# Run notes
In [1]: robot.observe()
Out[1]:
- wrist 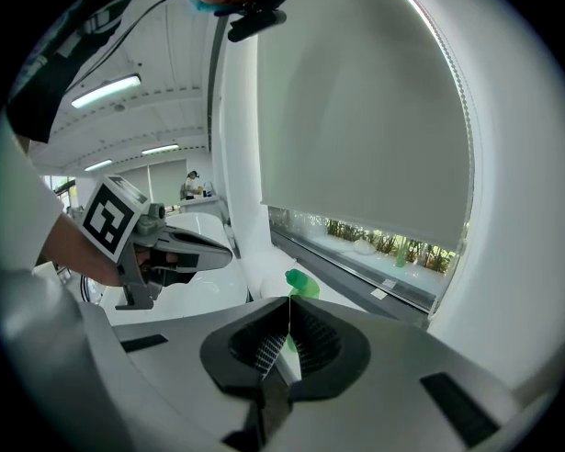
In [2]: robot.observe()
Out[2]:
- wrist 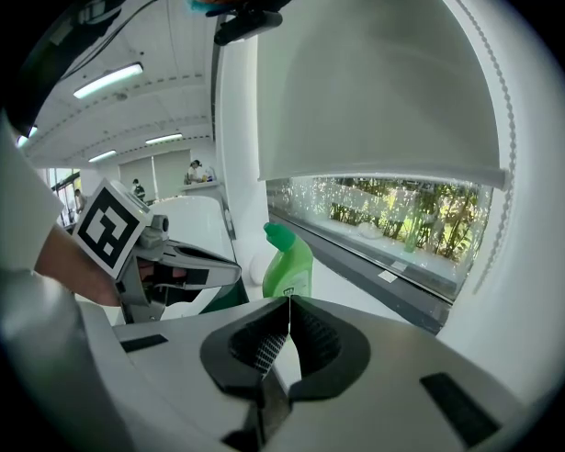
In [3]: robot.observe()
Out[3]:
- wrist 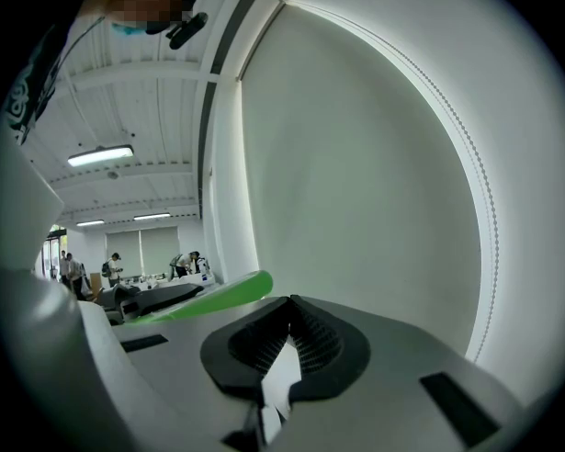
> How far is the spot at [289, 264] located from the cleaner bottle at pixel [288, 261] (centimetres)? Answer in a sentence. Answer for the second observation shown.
The actual distance between the spot at [289, 264] and the cleaner bottle at pixel [288, 261] is close to 0.6 cm.
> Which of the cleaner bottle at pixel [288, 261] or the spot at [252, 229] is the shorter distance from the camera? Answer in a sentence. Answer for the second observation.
When the cleaner bottle at pixel [288, 261] and the spot at [252, 229] are compared by distance to the camera, the closer is the cleaner bottle at pixel [288, 261].
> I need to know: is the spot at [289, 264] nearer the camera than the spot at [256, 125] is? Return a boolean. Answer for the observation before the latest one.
True
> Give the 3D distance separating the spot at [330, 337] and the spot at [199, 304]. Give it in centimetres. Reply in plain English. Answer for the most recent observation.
Straight-line distance, the spot at [330, 337] to the spot at [199, 304]: 12.3 cm.
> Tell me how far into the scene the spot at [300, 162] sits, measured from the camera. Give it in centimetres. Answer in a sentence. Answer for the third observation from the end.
The distance from the camera to the spot at [300, 162] is 39.7 cm.
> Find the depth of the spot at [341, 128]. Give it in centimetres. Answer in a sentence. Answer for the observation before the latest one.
The distance between the lens and the spot at [341, 128] is 20.8 cm.
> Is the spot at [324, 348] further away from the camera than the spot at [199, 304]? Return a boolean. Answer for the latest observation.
False
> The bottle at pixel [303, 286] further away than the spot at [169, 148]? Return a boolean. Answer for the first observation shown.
False
